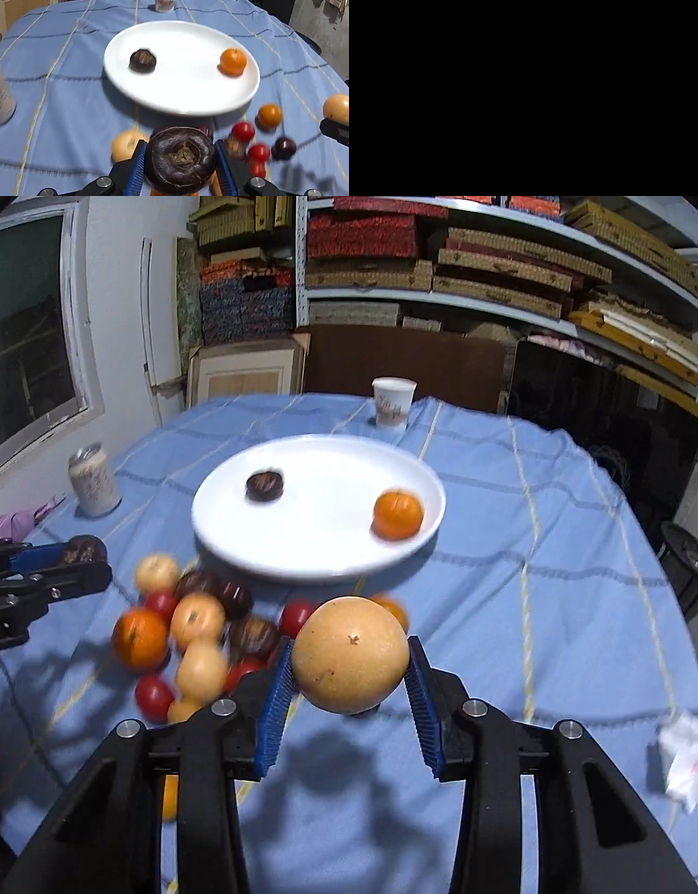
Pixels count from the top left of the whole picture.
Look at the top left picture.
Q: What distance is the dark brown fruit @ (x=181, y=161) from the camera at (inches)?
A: The depth is 4.0in.
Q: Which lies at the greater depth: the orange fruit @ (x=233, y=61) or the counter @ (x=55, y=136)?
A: The orange fruit is further away.
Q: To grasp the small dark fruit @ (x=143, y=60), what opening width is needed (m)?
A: I'd put it at 0.042m.
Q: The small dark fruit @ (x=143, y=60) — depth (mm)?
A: Its depth is about 297mm.
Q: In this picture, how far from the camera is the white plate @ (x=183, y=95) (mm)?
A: Estimated at 286mm.
